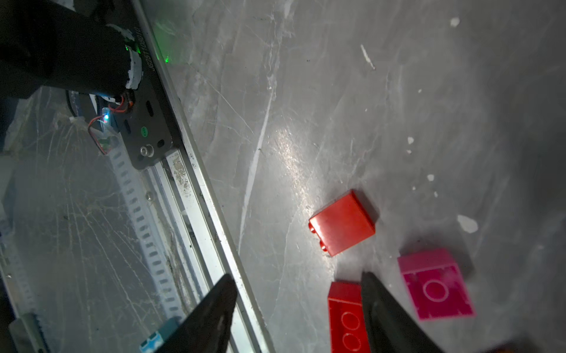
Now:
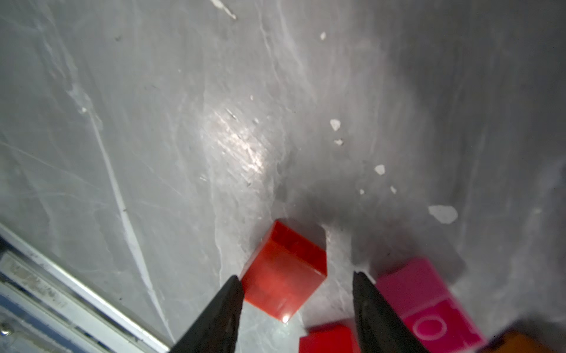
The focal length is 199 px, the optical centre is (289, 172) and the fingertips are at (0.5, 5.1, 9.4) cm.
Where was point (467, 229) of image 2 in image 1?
[483, 243]
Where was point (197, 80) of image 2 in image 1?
[339, 92]
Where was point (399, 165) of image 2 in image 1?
[444, 179]
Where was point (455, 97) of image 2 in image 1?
[492, 148]
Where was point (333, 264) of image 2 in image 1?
[376, 233]
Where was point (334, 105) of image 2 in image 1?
[413, 129]
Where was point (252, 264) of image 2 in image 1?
[322, 211]
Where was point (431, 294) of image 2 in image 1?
[442, 264]
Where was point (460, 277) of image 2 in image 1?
[469, 279]
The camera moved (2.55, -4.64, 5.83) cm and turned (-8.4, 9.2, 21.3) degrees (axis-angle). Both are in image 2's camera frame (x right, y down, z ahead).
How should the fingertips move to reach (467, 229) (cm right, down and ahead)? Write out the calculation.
In image 1: (483, 243)
Lens distortion: small
Without the rotation = (483, 243) rotated by (8.4, -9.2, -21.3) degrees = (432, 147)
Disparity in y = 147 - 229 = -82 px
Pixels from centre = 147 - 172 = -25 px
Depth = (focal length · move down - pixels from centre · move ahead) / disparity = (199 · (-4.64) - (-25) · 5.83) / (-82) = (-923.36 - (-145.75)) / (-82) = -777.61 / (-82) = 9.5 cm
Right of the camera = (x - centre x) · depth / focal length = (467 - 289) · 9.5 / 199 = 8.5 cm
Down from the camera = (y - centre y) · depth / focal length = (229 - 172) · 9.5 / 199 = 2.7 cm
From the fingertips = (right, down, depth) - fingertips = (8.5, 2.7, 9.5) - (0.5, 5.1, 9.4) = (8.0, -2.4, 0.1) cm
If I closed now, would that point be between the fingertips? no
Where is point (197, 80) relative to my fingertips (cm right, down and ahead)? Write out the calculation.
In image 1: (339, 92)
Lens distortion: small
Without the rotation = (339, 92) rotated by (8.4, -9.2, -21.3) degrees = (270, 50)
Disparity in x = 270 - 197 = 73 px
Pixels from centre = 270 - 289 = -19 px
Depth = (focal length · move right - pixels from centre · move ahead) / disparity = (199 · 2.55 - (-19) · 5.83) / 73 = (507.45 - (-110.77)) / 73 = 618.22 / 73 = 8.5 cm
Right of the camera ≈ -4.0 cm
Down from the camera ≈ -3.7 cm
From the fingertips = (right, down, depth) - fingertips = (-4.0, -3.7, 8.5) - (0.5, 5.1, 9.4) = (-4.5, -8.8, -0.9) cm
If I closed now, would that point be between the fingertips? no
